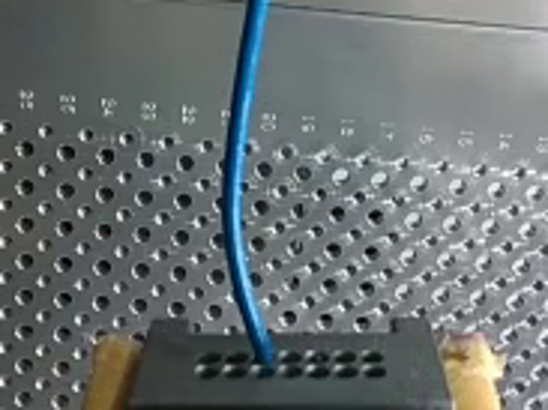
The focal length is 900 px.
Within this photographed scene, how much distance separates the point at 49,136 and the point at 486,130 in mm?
219

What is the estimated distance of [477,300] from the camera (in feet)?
1.575

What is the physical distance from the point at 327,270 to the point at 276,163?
6.4 cm

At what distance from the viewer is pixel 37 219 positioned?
0.464 meters

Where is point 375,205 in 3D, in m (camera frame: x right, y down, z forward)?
(0.052, 0.000, 0.463)

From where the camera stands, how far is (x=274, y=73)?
445 mm

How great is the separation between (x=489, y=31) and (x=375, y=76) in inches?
2.30

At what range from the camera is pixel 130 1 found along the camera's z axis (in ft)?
1.428

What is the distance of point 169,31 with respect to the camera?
1.441 feet

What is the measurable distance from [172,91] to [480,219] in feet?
0.560

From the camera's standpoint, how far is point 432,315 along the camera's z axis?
0.481 meters

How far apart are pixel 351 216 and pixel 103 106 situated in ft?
0.450

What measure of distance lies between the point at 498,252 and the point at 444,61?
0.105m

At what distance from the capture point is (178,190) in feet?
1.510

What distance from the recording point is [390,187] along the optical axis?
46.0 centimetres

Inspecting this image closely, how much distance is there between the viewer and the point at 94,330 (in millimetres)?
481

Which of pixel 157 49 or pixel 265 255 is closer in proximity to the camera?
pixel 157 49

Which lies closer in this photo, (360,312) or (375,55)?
(375,55)

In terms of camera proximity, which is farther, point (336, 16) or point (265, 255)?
point (265, 255)

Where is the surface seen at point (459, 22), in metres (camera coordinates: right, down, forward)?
(0.090, -0.088, 0.439)

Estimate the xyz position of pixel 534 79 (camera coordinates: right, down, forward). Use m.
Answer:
(0.128, -0.062, 0.446)
